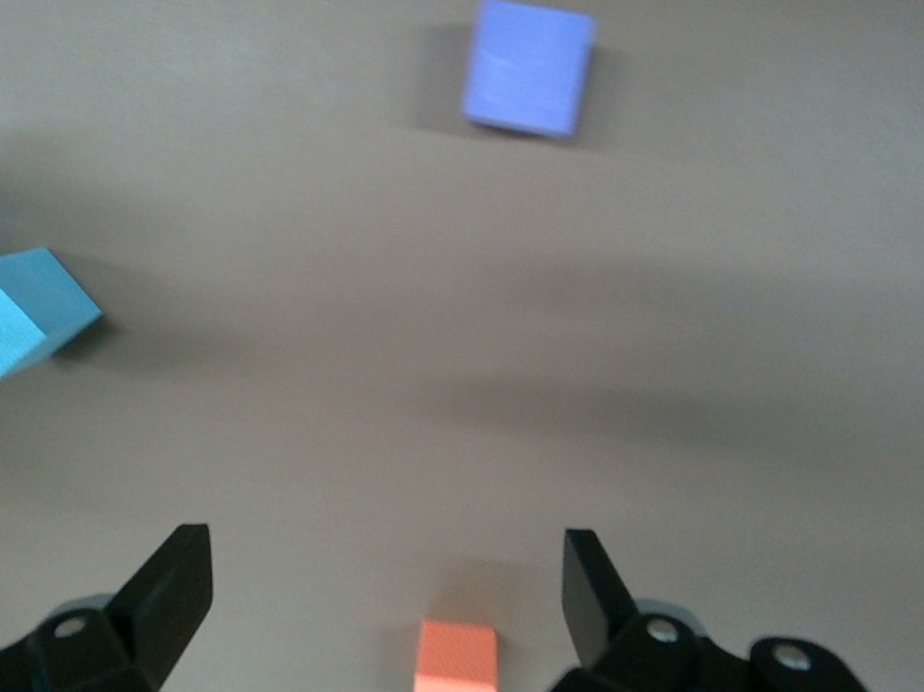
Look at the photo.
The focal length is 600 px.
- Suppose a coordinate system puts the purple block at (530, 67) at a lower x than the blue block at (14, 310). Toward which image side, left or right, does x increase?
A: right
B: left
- B
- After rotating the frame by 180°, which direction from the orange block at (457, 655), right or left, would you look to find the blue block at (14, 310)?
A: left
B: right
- B
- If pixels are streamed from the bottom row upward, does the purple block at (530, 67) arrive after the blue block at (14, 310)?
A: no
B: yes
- B
